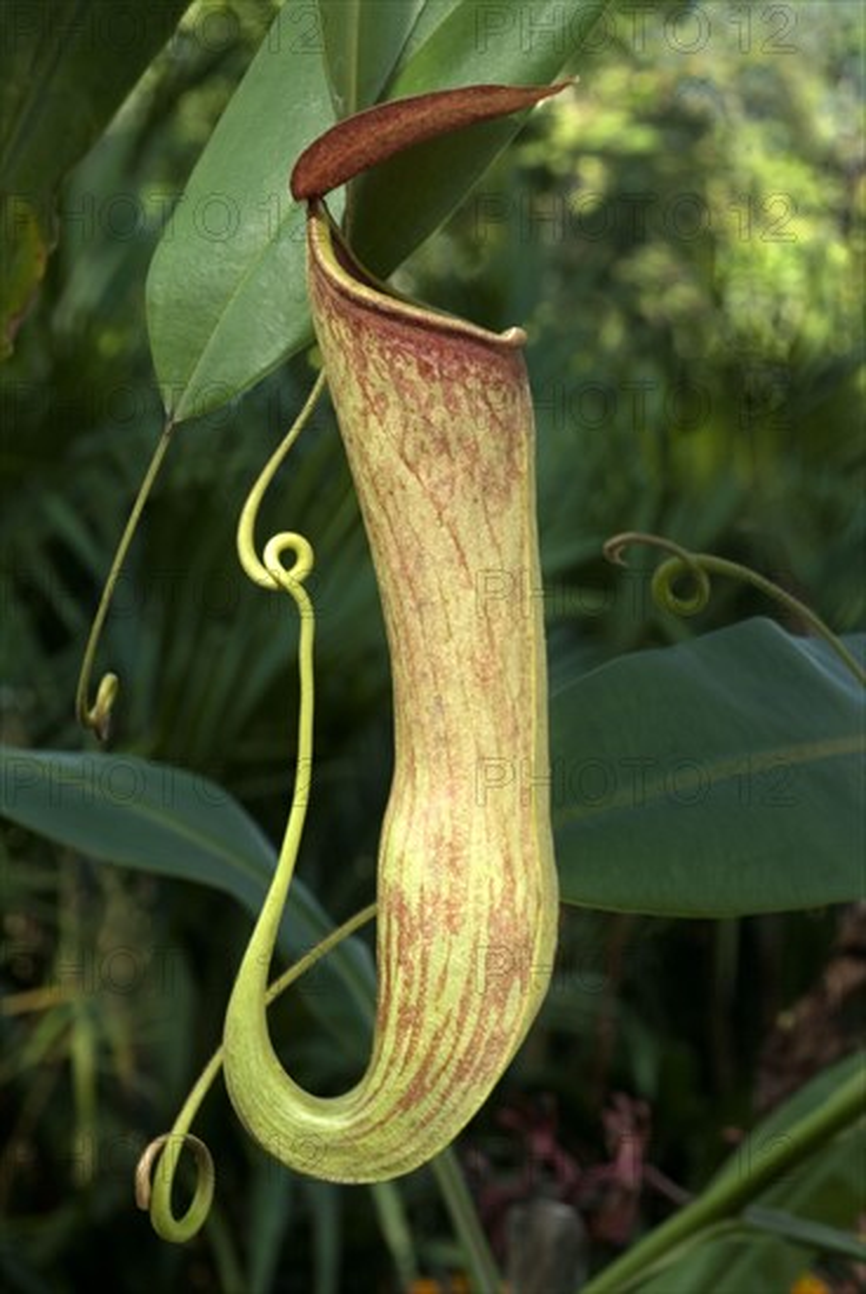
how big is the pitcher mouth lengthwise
4.4 cm.
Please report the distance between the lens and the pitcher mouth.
54.1 cm.
